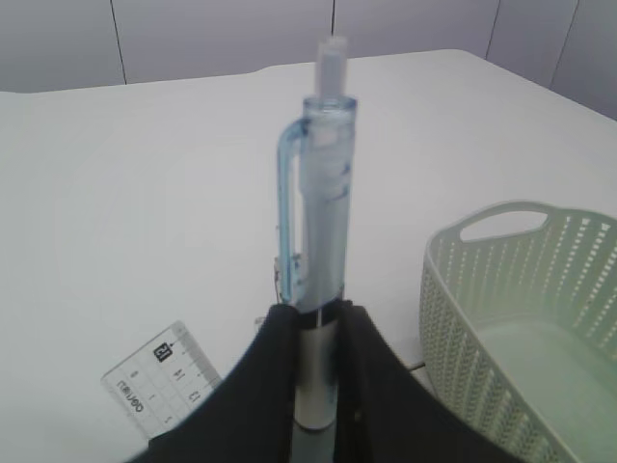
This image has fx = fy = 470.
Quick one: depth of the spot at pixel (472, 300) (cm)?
33.5 centimeters
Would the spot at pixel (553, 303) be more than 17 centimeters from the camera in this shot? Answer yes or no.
Yes
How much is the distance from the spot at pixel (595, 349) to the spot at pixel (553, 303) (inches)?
1.5 inches
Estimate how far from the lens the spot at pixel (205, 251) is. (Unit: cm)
40.4 centimeters
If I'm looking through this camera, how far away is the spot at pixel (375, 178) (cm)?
51.6 centimeters
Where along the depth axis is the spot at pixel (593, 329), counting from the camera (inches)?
13.2 inches
